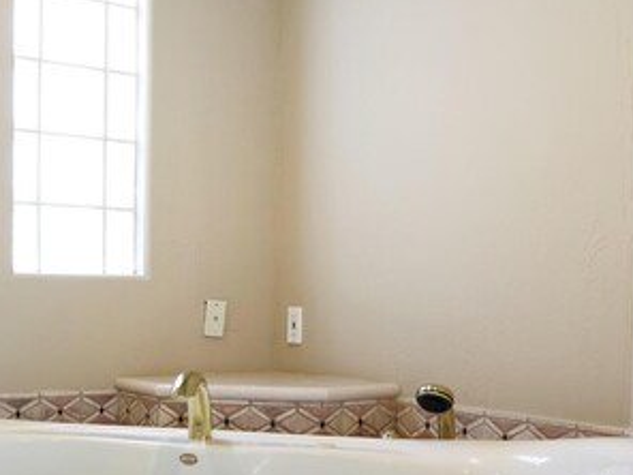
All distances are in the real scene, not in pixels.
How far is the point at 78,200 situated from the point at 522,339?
4.27ft

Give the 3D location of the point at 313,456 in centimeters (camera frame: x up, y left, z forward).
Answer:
(-45, 1, 174)

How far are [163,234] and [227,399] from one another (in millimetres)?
607

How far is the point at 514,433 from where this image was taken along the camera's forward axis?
2043mm

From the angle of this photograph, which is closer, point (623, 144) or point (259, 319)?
point (623, 144)

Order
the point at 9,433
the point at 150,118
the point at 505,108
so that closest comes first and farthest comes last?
the point at 9,433
the point at 505,108
the point at 150,118

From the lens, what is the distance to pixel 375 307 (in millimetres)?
2435

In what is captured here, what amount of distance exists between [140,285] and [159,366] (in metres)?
0.25

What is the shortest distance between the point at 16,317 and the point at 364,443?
3.48 ft

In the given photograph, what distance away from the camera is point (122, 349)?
243cm

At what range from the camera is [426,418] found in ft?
7.29

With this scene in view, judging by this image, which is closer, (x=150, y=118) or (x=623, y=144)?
(x=623, y=144)

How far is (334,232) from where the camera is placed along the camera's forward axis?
8.45 feet

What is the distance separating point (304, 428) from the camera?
7.20ft

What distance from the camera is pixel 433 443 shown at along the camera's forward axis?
1710mm

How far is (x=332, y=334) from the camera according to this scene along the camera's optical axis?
257 centimetres

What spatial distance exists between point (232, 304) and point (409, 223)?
65cm

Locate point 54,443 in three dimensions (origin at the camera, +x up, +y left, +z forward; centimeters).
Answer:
(-46, 58, 180)

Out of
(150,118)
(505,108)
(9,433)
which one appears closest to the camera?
(9,433)

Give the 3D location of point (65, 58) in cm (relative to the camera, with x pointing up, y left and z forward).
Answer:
(53, 74, 246)

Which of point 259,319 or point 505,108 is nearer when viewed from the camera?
point 505,108

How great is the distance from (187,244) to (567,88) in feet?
3.81

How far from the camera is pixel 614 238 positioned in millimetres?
1941
